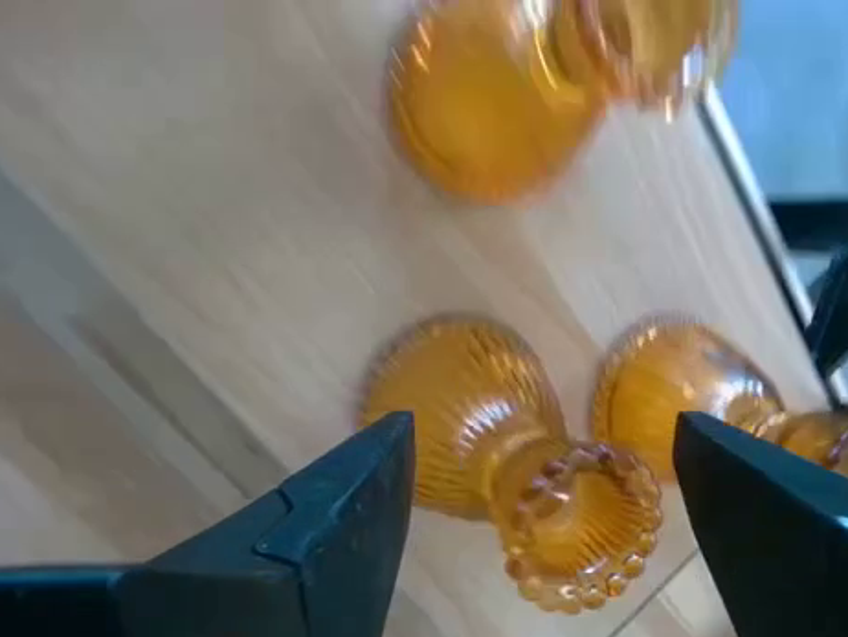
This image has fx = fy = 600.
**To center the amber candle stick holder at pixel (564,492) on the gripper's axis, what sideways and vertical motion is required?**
Move the gripper 0.2 in to the right and 0.8 in down.

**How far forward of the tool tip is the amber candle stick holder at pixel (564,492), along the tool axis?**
0.5 in along the approach axis.

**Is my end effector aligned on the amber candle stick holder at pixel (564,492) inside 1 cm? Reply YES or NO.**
NO

